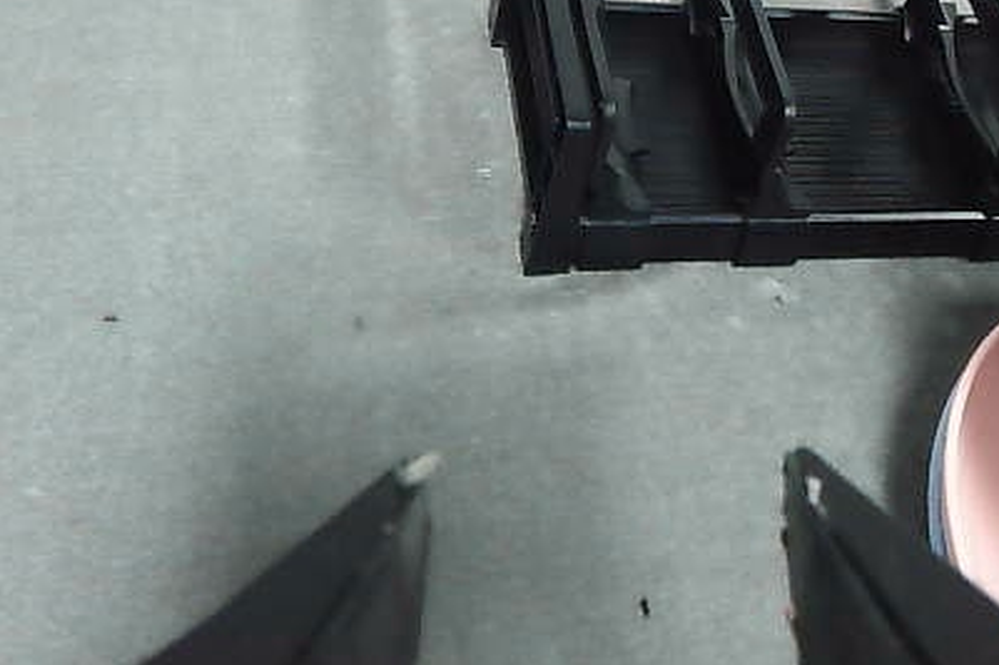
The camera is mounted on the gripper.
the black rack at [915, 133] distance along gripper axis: 327 millimetres
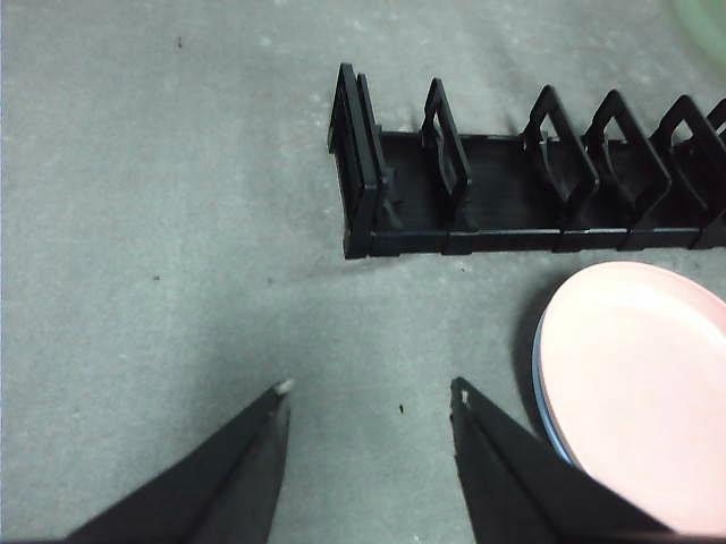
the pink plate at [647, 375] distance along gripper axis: 210 millimetres
